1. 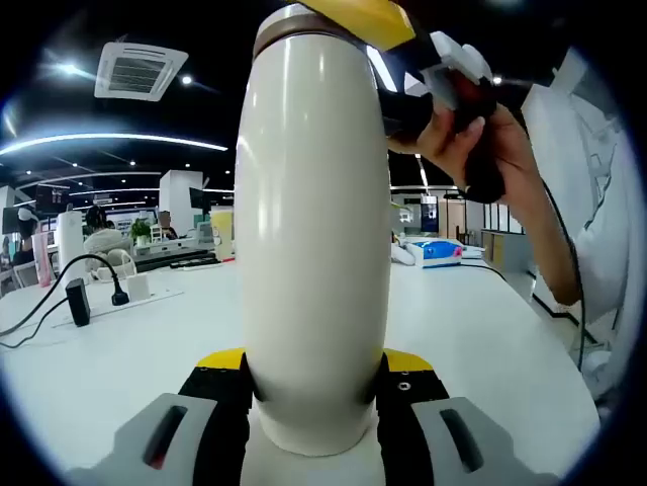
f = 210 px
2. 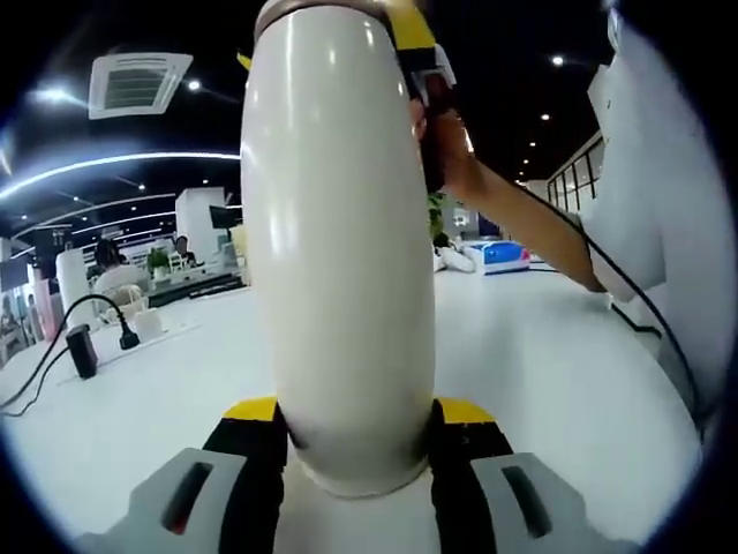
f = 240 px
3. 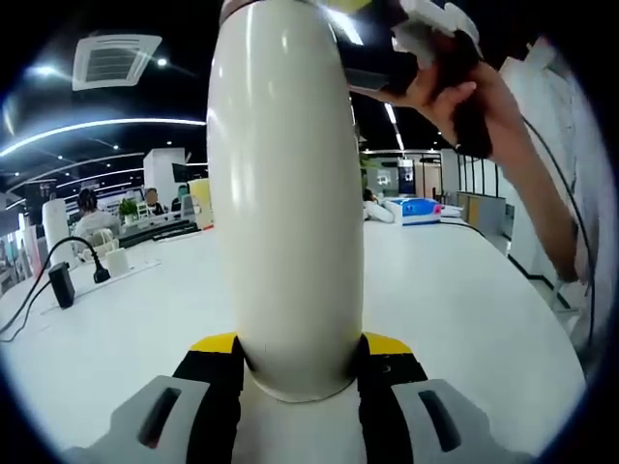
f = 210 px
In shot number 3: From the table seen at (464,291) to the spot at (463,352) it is ten centimetres.
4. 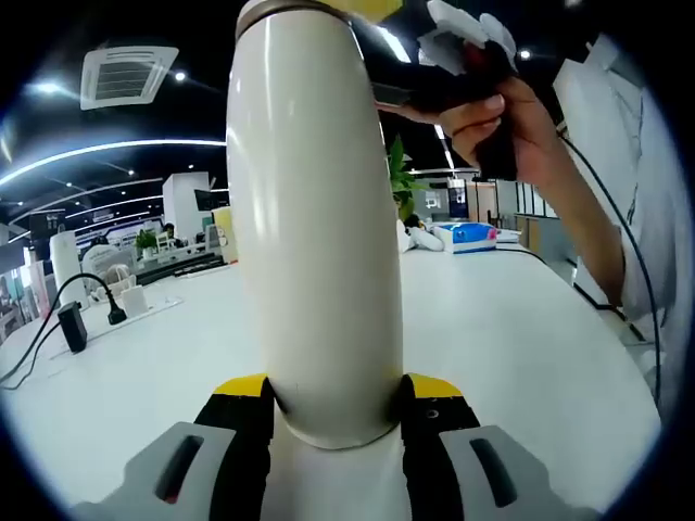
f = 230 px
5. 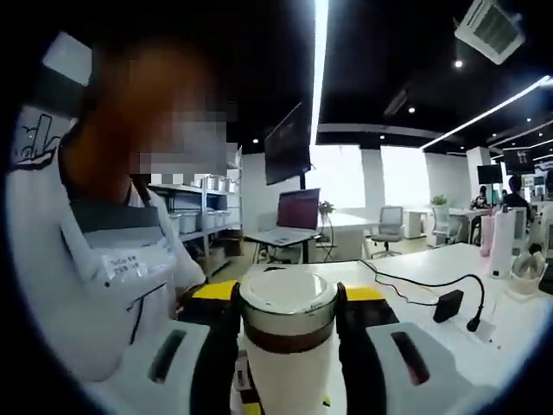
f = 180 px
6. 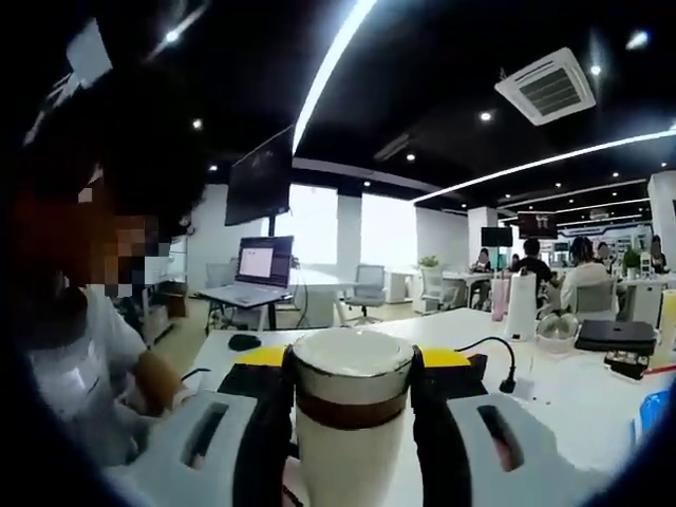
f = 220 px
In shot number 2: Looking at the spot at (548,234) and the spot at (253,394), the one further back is the spot at (548,234).
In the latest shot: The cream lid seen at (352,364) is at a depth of eight centimetres.
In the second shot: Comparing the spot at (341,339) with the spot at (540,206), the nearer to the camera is the spot at (341,339).
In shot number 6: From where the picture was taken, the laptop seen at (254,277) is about ninety-three centimetres away.
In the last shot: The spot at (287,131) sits seventy-eight centimetres from the camera.
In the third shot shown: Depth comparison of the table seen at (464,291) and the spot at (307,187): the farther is the table seen at (464,291).
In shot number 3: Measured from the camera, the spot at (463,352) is ten centimetres away.
